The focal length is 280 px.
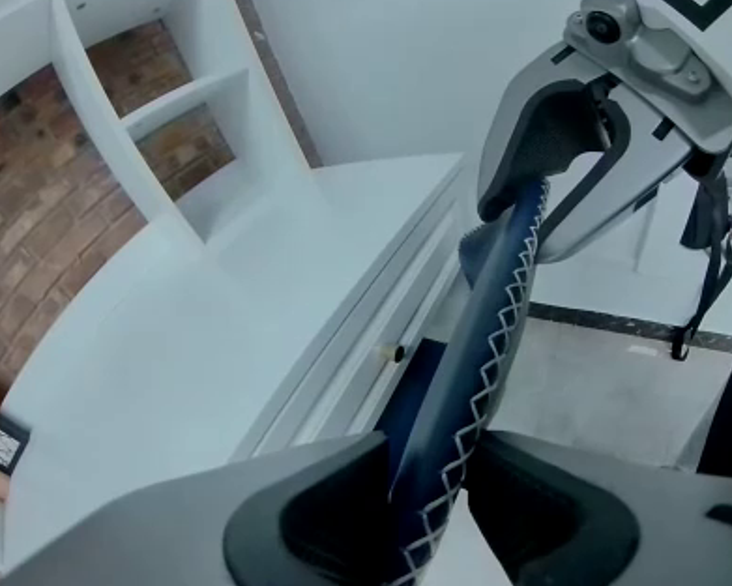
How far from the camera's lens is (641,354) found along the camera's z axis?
66.5 centimetres

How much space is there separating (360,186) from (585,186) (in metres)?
0.37

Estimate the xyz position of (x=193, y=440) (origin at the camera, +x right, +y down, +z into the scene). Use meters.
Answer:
(-0.149, 0.121, 0.212)

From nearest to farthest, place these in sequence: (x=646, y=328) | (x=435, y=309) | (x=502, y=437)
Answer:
(x=502, y=437), (x=435, y=309), (x=646, y=328)

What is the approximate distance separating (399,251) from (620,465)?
0.28m

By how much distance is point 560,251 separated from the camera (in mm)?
119

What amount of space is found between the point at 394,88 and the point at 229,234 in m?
0.58

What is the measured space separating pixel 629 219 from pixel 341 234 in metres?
0.72

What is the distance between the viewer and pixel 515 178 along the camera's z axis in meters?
0.14

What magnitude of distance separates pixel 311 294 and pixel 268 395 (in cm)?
10.4

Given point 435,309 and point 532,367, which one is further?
point 532,367

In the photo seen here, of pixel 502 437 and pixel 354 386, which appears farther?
pixel 354 386

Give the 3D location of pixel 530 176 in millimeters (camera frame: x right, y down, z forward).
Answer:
(98, -72, 146)

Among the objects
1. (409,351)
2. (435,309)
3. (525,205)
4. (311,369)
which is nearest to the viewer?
(525,205)

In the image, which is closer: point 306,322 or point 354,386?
point 306,322

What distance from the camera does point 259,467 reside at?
72 millimetres

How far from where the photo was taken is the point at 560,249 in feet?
0.39

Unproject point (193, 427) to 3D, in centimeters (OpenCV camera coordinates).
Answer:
(-15.3, 11.4, 22.2)

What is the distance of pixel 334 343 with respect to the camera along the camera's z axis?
257mm

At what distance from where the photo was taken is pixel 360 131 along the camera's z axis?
0.84 meters

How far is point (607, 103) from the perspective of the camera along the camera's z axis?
3.52 inches

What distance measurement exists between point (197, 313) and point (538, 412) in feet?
2.99

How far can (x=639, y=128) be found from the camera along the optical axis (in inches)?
3.09
